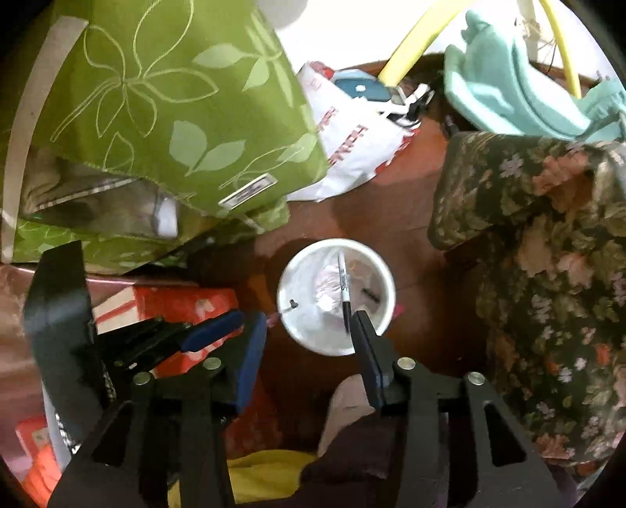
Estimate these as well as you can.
camera-to-point at (150, 199) distance: 24.0 centimeters
depth at the point at (193, 329): 15.6 centimeters
range to the point at (328, 188): 54.7 centimeters
